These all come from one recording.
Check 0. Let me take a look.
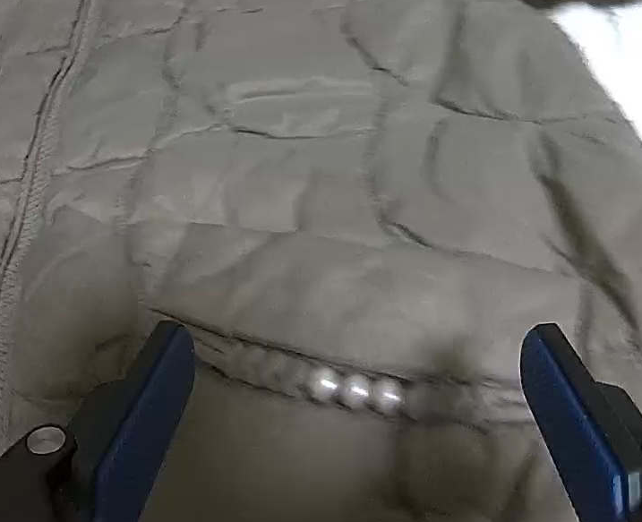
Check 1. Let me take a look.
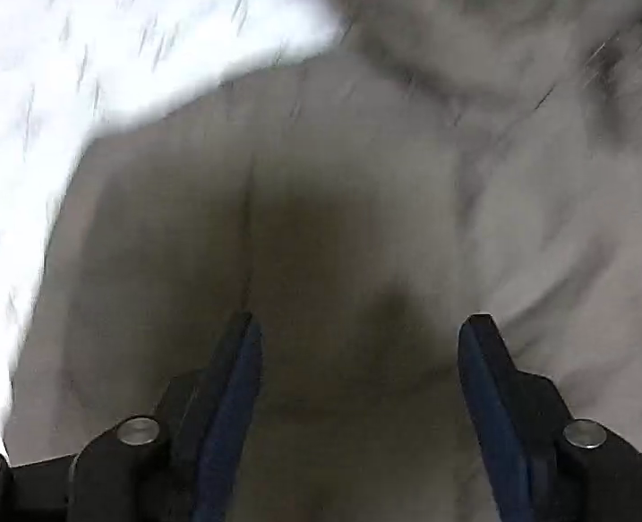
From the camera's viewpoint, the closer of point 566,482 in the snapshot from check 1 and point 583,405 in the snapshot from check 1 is point 566,482 in the snapshot from check 1.
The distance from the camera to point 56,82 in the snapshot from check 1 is 15in.
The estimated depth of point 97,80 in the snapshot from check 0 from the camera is 10in.
